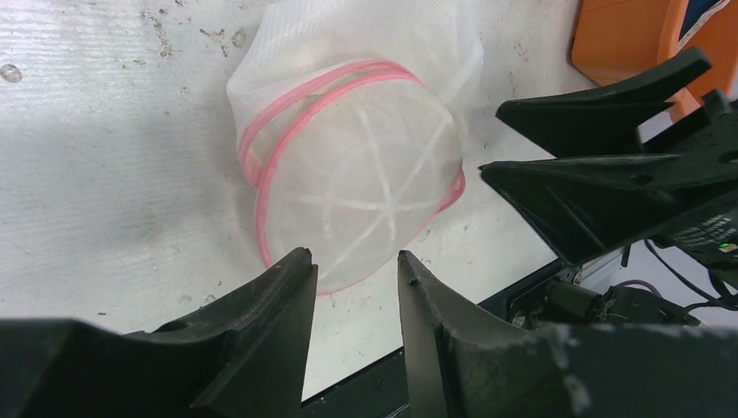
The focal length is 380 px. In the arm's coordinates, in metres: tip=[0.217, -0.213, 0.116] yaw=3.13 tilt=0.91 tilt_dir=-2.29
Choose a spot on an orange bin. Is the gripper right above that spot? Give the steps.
Orange bin: pixel (626, 30)
Going straight down, the gripper lands at: (266, 217)
Error right in the picture ≈ 0.357 m
Error up in the picture ≈ 0.138 m
Picture right, in the arm's axes = (cos(yaw), sin(yaw)) = (cos(3.13), sin(3.13)) = (-1.000, 0.012)
Picture up, in the arm's axes = (-sin(yaw), cos(yaw)) = (-0.012, -1.000)
Move = error right × picture right + error up × picture up = 0.357 × (-1.000, 0.012) + 0.138 × (-0.012, -1.000) = (-0.359, -0.134) m
New position = tip + move = (0.217, -0.213) + (-0.359, -0.134) = (-0.142, -0.347) m
Distance to move = √((-0.359)² + (-0.134)²) = 0.383 m
Lined up (within 0.02 m)? 0.383 ≥ 0.02, so no
